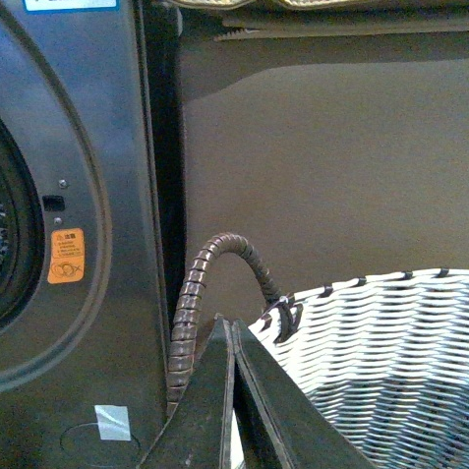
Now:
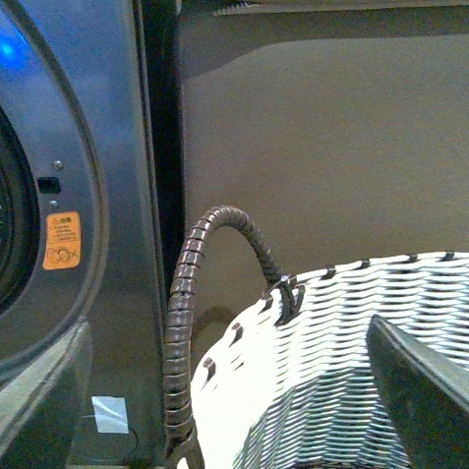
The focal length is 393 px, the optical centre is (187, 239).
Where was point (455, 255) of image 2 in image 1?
[450, 271]
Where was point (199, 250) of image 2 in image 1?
[200, 281]
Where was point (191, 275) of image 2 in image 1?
[193, 306]
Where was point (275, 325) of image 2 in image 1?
[274, 343]
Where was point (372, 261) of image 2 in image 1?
[368, 278]
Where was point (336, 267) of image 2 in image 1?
[333, 285]
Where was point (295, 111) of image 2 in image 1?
[295, 132]
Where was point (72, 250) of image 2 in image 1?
[76, 264]
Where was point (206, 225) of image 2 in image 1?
[207, 255]
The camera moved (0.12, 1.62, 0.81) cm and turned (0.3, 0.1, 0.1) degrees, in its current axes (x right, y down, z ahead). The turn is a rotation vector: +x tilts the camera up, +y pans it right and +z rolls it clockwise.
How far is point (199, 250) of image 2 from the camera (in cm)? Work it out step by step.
Match in image 1: (200, 281)
Lens distortion: small
Corrected for the turn = (200, 281) rotated by (-0.3, -0.1, -0.1) degrees = (199, 283)
Shift in y = 283 − 250 = 33 px
Pixels from centre = 283 − 239 = 44 px
Depth = (focal length × move down − pixels from centre × move ahead) / shift = (393 × 1.62 − 44 × 0.81) / 33 = (636.66 − 35.64) / 33 = 601.02 / 33 = 18.2 cm
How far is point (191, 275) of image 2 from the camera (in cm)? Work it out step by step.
Match in image 1: (193, 306)
Lens distortion: small
Corrected for the turn = (193, 306) rotated by (-0.3, -0.1, -0.1) degrees = (192, 308)
Shift in y = 308 − 275 = 33 px
Pixels from centre = 308 − 239 = 69 px
Depth = (focal length × move down − pixels from centre × move ahead) / shift = (393 × 1.62 − 69 × 0.81) / 33 = (636.66 − 55.89) / 33 = 580.77 / 33 = 17.6 cm
